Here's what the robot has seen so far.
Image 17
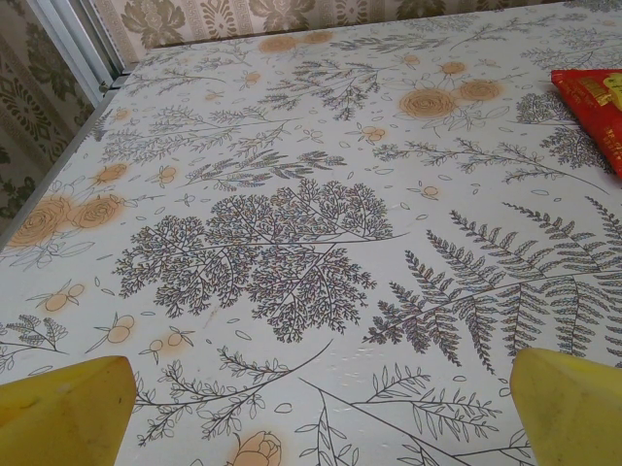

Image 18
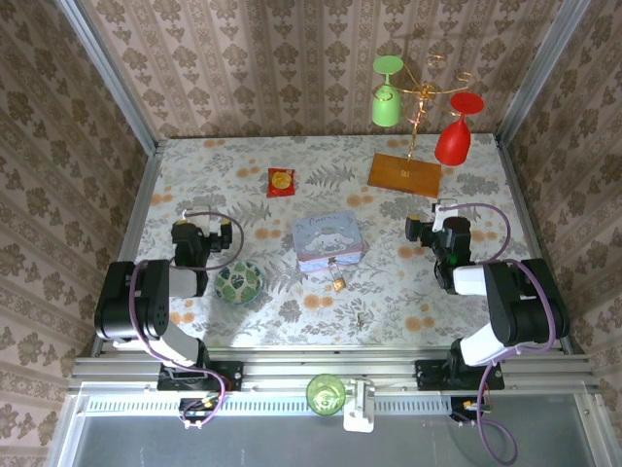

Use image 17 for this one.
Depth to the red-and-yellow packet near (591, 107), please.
23.2 centimetres

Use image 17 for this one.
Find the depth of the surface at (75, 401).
7.4 centimetres

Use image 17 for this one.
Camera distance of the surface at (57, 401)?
7.0 centimetres

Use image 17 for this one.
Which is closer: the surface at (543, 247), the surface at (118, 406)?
the surface at (118, 406)

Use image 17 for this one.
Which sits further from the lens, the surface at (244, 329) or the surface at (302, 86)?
the surface at (302, 86)

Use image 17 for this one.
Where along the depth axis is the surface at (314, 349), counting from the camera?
16.7 centimetres

